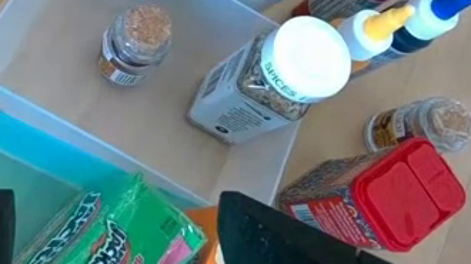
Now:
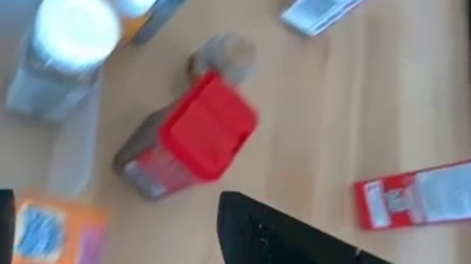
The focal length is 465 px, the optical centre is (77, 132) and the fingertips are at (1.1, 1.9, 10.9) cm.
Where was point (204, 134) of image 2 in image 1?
[402, 200]
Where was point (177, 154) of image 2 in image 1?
[367, 213]
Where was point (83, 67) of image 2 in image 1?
[302, 99]
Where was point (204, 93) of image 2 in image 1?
[411, 158]
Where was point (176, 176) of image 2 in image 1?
[358, 233]
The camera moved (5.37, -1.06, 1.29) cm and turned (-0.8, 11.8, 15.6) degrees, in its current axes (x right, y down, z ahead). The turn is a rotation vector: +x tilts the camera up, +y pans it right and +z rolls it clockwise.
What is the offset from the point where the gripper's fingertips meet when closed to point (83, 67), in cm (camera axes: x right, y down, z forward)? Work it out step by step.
Match in image 1: (302, 99)
Lens distortion: small
With the camera's turn undone = (302, 99) rotated by (0.8, -11.8, -15.6) degrees = (178, 52)
Disparity in x = 178 − 83 = 95 px
Pixels from centre = 178 − 77 = 101 px
Depth = (focal length × move right − pixels from centre × move ahead) ÷ disparity = (465 × 5.37 − 101 × 1.29) ÷ 95 = (2497.05 − 130.29) ÷ 95 = 2366.76 ÷ 95 = 24.9 cm
Right of the camera = (x − centre x) × depth ÷ focal length = (83 − 77) × 24.9 ÷ 465 = 0.3 cm
Down from the camera = (y − centre y) × depth ÷ focal length = (67 − 132) × 24.9 ÷ 465 = -3.5 cm
From the fingertips = (right, down, depth) − fingertips = (0.3, -3.5, 24.9) − (1.1, 1.9, 10.9) = (-0.8, -5.4, 14.0) cm
Would closing now pinch that exact spot? no
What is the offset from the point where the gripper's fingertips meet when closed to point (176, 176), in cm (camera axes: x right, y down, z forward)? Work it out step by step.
Match in image 1: (358, 233)
Lens distortion: small
With the camera's turn undone = (358, 233) rotated by (0.8, -11.8, -15.6) degrees = (255, 158)
Disparity in x = 255 − 176 = 79 px
Pixels from centre = 255 − 77 = 178 px
Depth = (focal length × move right − pixels from centre × move ahead) ÷ disparity = (465 × 5.37 − 178 × 1.29) ÷ 79 = (2497.05 − 229.62) ÷ 79 = 2267.43 ÷ 79 = 28.7 cm
Right of the camera = (x − centre x) × depth ÷ focal length = (176 − 77) × 28.7 ÷ 465 = 6.1 cm
Down from the camera = (y − centre y) × depth ÷ focal length = (176 − 132) × 28.7 ÷ 465 = 2.7 cm
From the fingertips = (right, down, depth) − fingertips = (6.1, 2.7, 28.7) − (1.1, 1.9, 10.9) = (5.0, 0.8, 17.8) cm
Would closing now pinch that exact spot? no
